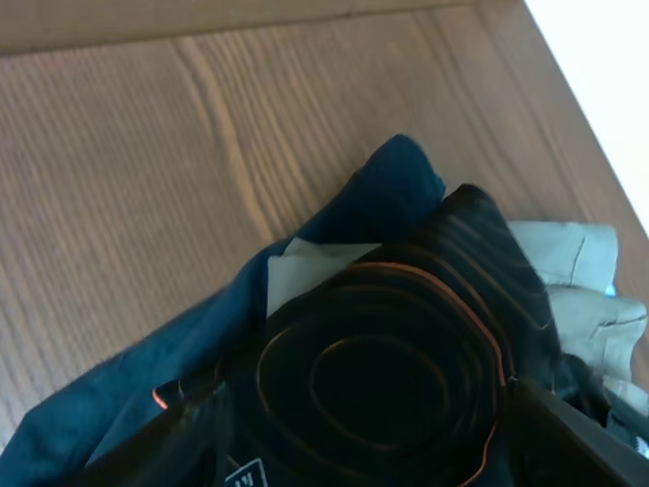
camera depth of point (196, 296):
240mm
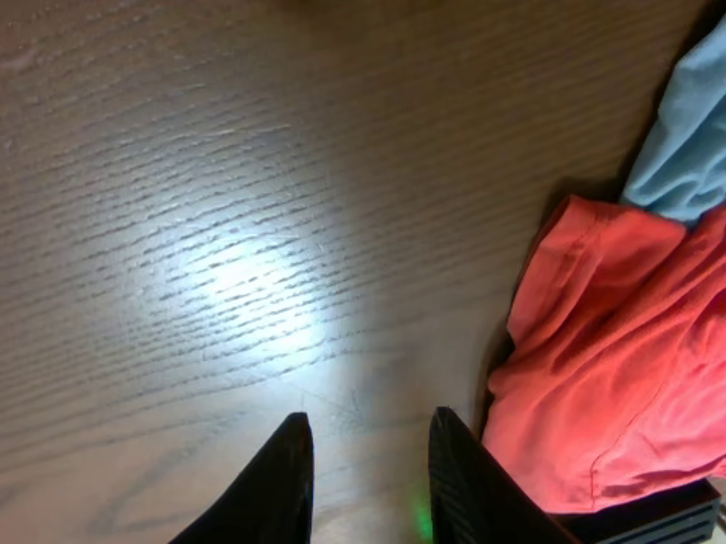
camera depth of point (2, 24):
140mm
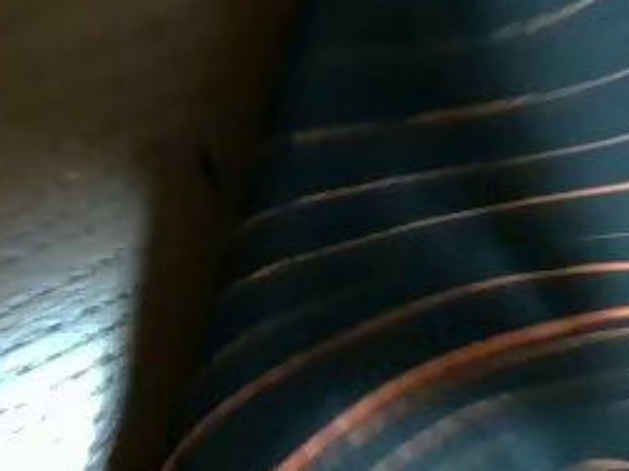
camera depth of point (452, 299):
127mm
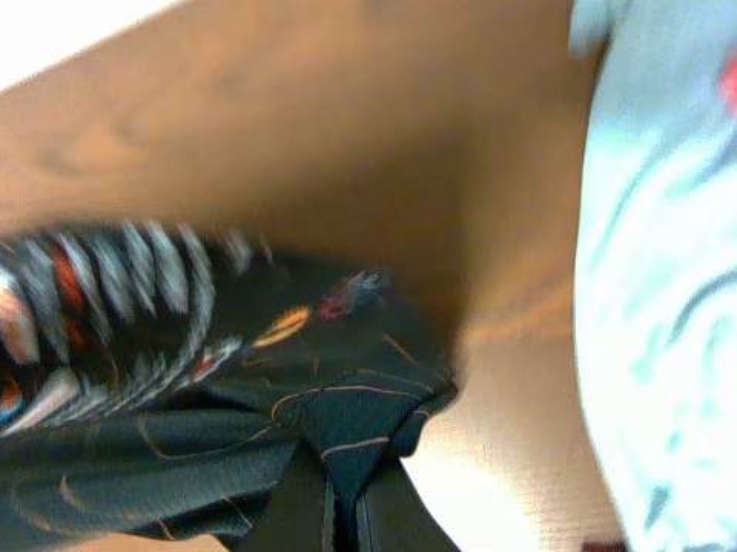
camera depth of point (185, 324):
398mm
